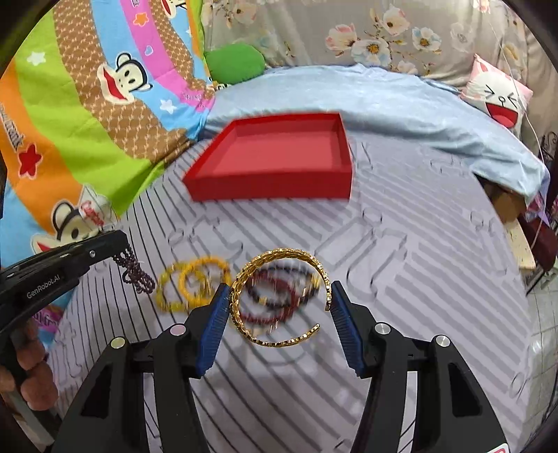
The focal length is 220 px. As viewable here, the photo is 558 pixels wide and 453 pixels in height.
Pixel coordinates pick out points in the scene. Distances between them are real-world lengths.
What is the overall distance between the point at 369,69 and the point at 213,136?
912 mm

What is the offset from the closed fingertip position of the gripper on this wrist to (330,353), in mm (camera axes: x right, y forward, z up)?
(42, 32, -65)

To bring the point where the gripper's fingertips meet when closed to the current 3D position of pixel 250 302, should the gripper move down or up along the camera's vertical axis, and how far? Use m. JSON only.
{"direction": "down", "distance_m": 0.031}

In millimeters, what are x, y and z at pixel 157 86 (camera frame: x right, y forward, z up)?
(-383, 475, 464)

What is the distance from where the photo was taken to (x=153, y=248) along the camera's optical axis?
0.273 meters

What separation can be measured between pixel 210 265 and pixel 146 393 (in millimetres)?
169

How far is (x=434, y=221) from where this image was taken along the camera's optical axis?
0.755 feet

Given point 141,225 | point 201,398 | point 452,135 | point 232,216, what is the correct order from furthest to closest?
point 452,135
point 141,225
point 232,216
point 201,398

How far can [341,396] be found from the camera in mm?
134

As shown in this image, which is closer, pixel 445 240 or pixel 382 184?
pixel 445 240

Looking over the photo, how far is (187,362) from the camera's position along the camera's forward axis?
0.199 feet

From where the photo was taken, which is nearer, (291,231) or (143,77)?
(291,231)

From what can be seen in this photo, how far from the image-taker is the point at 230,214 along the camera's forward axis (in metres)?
0.293

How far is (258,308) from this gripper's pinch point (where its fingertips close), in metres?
0.082

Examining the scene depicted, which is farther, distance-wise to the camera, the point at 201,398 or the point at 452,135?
the point at 452,135

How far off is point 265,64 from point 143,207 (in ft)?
3.822

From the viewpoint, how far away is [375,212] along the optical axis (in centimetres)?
25.6

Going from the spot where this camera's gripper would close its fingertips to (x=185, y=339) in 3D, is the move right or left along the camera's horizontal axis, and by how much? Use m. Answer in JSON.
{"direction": "left", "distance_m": 0.036}

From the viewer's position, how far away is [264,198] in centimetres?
30.0

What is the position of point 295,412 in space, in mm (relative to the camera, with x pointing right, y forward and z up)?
(12, 131, -144)

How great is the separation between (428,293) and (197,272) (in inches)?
9.85

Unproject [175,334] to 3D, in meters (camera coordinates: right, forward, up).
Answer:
(-0.039, 0.068, -0.038)

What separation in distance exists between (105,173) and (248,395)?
0.505m

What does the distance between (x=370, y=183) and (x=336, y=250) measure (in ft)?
0.443

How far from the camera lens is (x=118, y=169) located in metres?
0.379

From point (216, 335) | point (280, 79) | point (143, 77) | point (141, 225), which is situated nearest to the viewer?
point (216, 335)

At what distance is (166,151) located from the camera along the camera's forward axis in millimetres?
455
